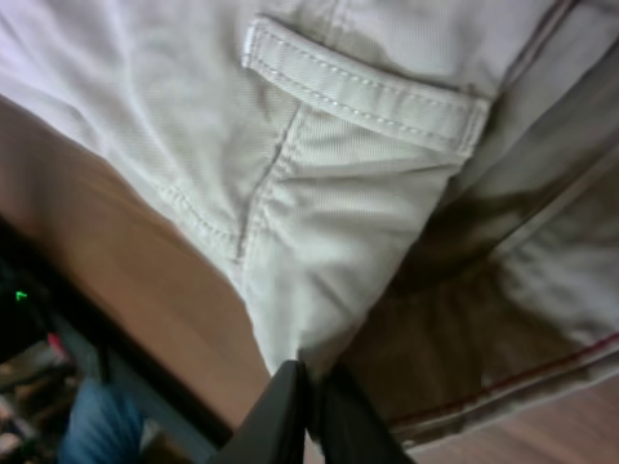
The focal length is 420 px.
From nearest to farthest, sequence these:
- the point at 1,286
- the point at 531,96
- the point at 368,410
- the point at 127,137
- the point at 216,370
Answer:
the point at 368,410
the point at 531,96
the point at 127,137
the point at 216,370
the point at 1,286

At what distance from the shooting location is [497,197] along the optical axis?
0.132m

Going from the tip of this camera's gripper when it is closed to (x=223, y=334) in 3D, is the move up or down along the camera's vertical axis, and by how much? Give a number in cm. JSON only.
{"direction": "down", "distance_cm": 3.2}

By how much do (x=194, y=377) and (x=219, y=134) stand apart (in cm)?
23.1

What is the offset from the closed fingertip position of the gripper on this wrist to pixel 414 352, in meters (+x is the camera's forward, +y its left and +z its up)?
(0.058, -0.038, -0.010)

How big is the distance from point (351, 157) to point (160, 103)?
10.0 centimetres

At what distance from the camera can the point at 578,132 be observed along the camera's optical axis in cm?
11.3

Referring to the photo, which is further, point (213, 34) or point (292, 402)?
point (213, 34)

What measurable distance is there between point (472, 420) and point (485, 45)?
0.405 ft

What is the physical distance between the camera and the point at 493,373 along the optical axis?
0.145 meters

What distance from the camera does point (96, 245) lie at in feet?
1.079

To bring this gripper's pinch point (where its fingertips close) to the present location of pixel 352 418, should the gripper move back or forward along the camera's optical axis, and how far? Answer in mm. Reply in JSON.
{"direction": "back", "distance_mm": 30}

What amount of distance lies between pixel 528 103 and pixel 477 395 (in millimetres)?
98

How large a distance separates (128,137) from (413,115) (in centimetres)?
14.0

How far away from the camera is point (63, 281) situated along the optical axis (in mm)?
409

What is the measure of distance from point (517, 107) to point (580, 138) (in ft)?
0.061

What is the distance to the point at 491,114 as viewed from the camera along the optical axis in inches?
4.78

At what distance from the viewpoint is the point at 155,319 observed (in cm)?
32.5

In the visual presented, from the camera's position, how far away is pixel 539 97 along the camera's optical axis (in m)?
0.113

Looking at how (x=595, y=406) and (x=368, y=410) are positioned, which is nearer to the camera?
(x=368, y=410)

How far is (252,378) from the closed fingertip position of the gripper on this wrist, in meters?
0.196

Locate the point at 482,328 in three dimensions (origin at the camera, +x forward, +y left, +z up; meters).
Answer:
(0.147, -0.061, -0.034)

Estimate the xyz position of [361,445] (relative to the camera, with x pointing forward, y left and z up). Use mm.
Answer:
(58, -7, -30)

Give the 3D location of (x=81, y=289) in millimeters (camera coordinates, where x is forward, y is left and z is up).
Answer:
(392, 213, -54)

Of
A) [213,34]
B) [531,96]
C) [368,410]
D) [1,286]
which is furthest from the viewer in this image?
[1,286]

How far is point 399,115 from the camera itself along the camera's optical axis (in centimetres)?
12.5

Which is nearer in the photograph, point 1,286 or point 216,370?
point 216,370
